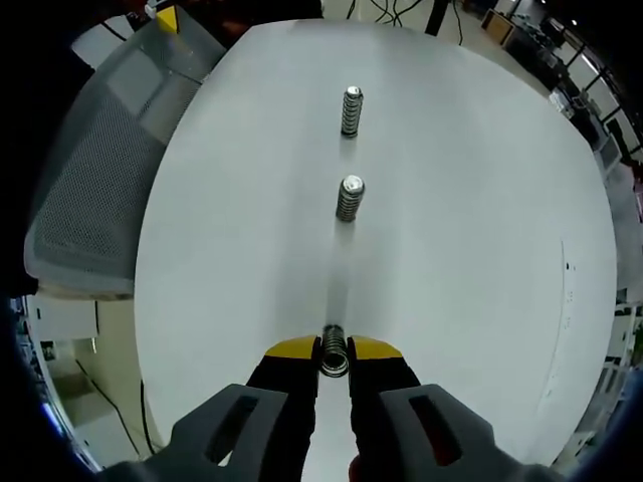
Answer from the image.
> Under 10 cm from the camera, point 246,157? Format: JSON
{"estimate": false}
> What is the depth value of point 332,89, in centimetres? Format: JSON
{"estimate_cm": 20.1}
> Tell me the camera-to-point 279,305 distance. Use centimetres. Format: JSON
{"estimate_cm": 16.2}
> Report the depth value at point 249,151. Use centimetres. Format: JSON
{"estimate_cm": 18.7}
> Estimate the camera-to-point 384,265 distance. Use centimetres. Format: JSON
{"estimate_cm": 16.8}
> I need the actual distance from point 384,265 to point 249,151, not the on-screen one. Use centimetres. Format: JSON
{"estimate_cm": 16.7}
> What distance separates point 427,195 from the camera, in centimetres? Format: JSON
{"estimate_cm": 17.8}
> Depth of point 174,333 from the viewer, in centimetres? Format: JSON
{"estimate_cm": 15.6}
